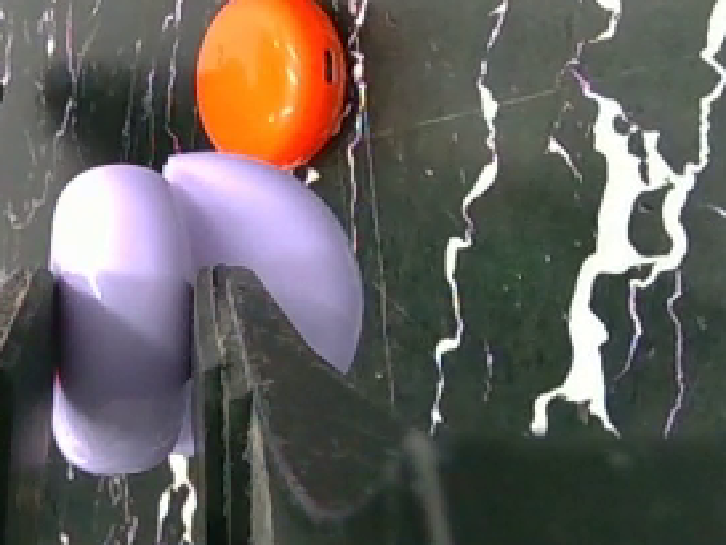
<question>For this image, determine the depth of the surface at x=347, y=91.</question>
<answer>It's 27.2 cm away.</answer>
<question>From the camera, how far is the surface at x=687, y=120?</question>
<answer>About 20.5 cm from the camera.</answer>
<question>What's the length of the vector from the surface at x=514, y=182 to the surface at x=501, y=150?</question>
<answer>Roughly 0.8 cm in a straight line.</answer>
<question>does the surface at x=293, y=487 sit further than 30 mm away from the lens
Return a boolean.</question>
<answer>true</answer>
